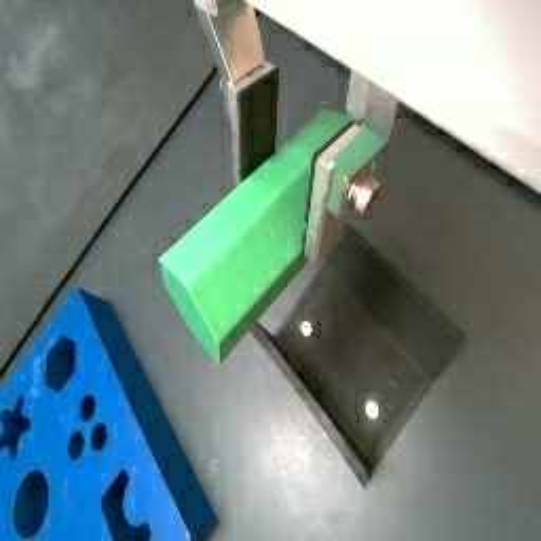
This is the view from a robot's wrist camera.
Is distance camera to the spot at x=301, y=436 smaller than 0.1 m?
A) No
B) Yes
A)

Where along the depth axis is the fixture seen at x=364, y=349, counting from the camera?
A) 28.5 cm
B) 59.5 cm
A)

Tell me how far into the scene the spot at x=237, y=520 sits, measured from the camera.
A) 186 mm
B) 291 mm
B)

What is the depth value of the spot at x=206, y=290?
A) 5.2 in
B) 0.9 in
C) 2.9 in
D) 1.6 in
A)

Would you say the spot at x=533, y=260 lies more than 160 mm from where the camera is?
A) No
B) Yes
B)

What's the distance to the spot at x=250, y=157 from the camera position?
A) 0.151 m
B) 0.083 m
A)

